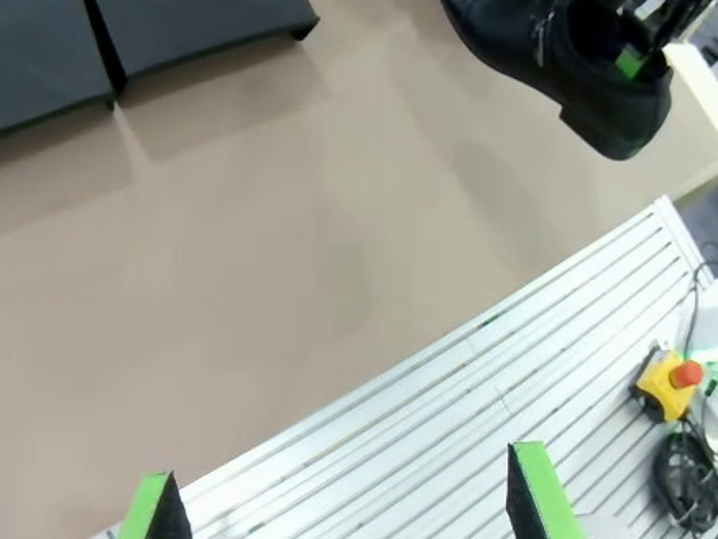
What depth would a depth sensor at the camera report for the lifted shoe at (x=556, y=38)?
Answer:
Roughly 44.8 cm from the viewpoint.
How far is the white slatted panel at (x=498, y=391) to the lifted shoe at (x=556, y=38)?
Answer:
About 45.2 cm apart.
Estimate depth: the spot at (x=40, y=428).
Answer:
The camera is 43.3 cm from the spot at (x=40, y=428).
